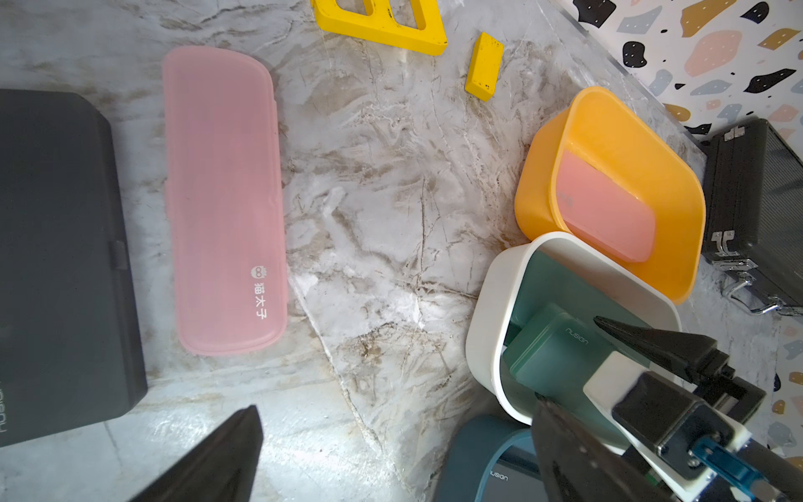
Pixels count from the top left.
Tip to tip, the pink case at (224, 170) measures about 22 centimeters.
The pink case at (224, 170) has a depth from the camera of 21 centimeters.
